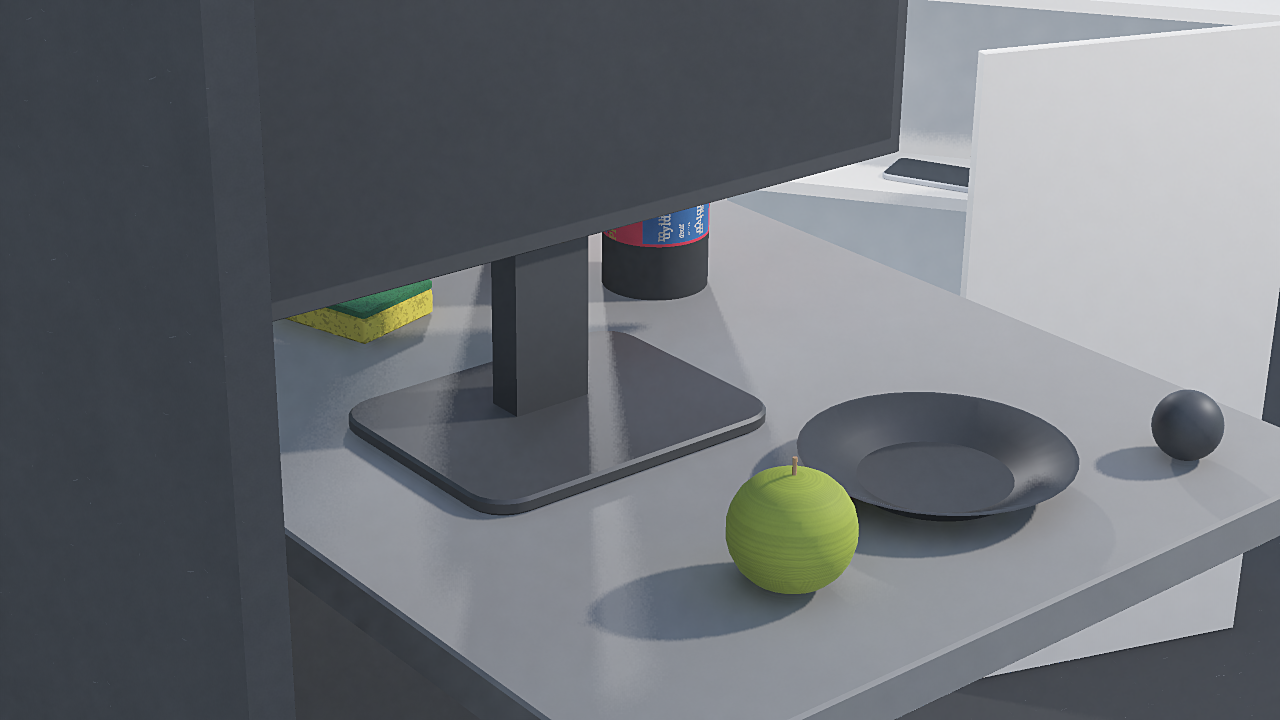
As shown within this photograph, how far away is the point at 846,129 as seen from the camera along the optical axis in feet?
4.773

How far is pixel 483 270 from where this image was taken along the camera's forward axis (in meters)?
1.614

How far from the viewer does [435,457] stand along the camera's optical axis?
4.308 ft

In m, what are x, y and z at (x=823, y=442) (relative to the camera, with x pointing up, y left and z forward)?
(-0.049, -0.109, 1.327)

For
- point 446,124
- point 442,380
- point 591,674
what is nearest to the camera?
point 591,674

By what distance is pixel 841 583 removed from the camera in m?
1.202

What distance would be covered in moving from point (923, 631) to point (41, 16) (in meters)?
0.559

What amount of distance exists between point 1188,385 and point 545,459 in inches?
63.98

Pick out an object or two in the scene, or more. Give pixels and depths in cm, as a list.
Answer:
- monitor (524, 185): 129.7 cm

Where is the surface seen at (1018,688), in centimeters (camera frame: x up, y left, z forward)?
(-41.3, -47.6, 281.0)

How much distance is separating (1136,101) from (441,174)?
1495 millimetres

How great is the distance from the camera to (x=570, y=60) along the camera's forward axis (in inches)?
50.72

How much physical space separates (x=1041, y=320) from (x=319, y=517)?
1.534 meters

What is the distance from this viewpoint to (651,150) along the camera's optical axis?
1.351 metres

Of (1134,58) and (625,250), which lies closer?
(625,250)

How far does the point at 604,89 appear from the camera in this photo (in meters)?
1.312

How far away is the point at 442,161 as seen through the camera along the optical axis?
1.253m

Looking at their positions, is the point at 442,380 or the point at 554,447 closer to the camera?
the point at 554,447
